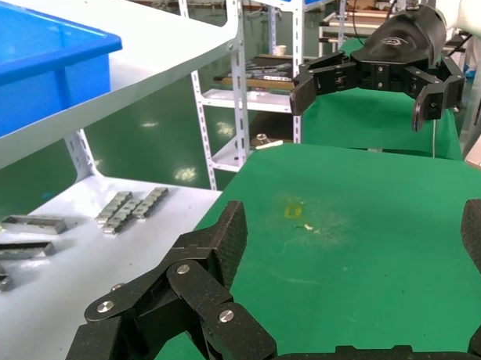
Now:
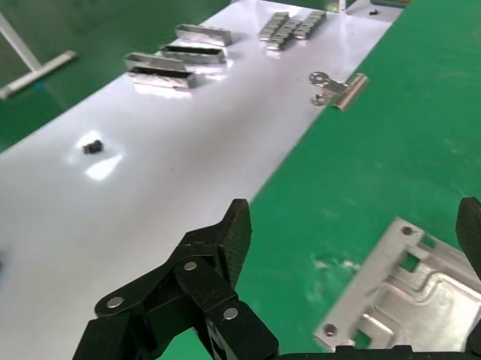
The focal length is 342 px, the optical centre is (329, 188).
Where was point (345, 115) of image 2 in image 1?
hidden
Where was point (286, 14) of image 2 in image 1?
[128, 194]
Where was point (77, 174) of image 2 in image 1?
out of view
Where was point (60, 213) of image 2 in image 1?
out of view
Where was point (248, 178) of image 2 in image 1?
out of view
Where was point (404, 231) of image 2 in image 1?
out of view
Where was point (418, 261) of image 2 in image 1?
out of view
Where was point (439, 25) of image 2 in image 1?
[244, 212]
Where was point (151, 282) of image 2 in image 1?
on the gripper
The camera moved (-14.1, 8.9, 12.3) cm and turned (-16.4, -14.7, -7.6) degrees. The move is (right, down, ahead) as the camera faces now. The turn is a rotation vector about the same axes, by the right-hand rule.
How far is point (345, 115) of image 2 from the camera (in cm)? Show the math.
In image 1: hidden, so can't triangulate
Depth ≈ 36.5 cm
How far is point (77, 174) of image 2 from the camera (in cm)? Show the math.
In image 1: out of view, so can't triangulate
Depth ≈ 43.0 cm
